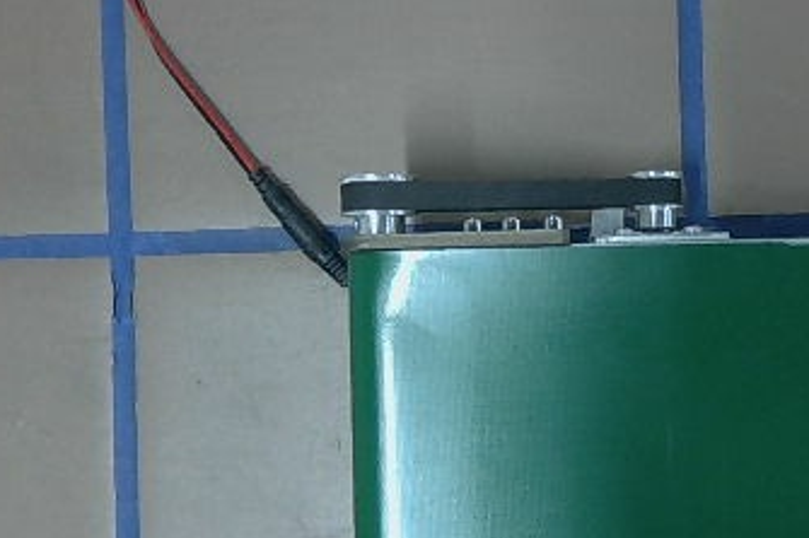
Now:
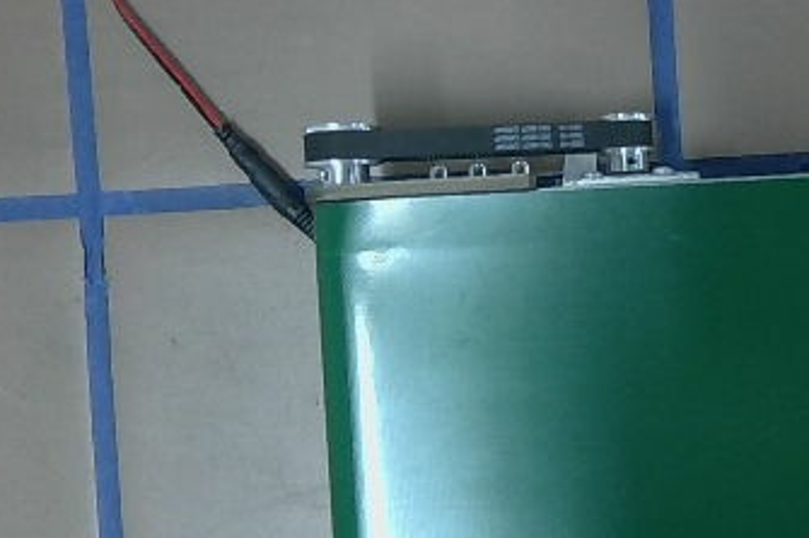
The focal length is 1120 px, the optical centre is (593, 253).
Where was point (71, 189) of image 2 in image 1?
[103, 228]
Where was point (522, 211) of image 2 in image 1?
[554, 265]
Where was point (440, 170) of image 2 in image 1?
[474, 222]
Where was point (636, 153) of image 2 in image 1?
[665, 210]
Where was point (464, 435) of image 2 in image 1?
[489, 486]
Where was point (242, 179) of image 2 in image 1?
[273, 223]
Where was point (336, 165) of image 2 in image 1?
[372, 215]
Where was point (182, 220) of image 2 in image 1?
[211, 262]
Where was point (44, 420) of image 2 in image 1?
[66, 457]
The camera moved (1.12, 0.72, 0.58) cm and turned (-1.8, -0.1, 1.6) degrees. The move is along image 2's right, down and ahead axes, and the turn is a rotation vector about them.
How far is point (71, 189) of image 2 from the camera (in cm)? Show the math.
Same point in image 1: (103, 228)
Lens distortion: small
With the camera's turn undone = (103, 228) rotated by (1.8, 0.1, -1.6) degrees = (104, 206)
Parallax in x = 104 - 71 = 33 px
Pixels from centre = 104 - 593 = -489 px
Depth = (focal length * move right - pixels from centre * move ahead) / parallax = (1120 * 1.12 - (-489) * 0.58) / 33 = (1254.4 - (-283.62)) / 33 = 1538.02 / 33 = 46.6 cm
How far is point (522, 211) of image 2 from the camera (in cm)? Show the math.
Same point in image 1: (554, 265)
Lens distortion: small
With the camera's turn undone = (554, 265) rotated by (1.8, 0.1, -1.6) degrees = (556, 231)
Parallax in x = 556 - 522 = 34 px
Pixels from centre = 556 - 593 = -37 px
Depth = (focal length * move right - pixels from centre * move ahead) / parallax = (1120 * 1.12 - (-37) * 0.58) / 34 = (1254.4 - (-21.46)) / 34 = 1275.86 / 34 = 37.5 cm
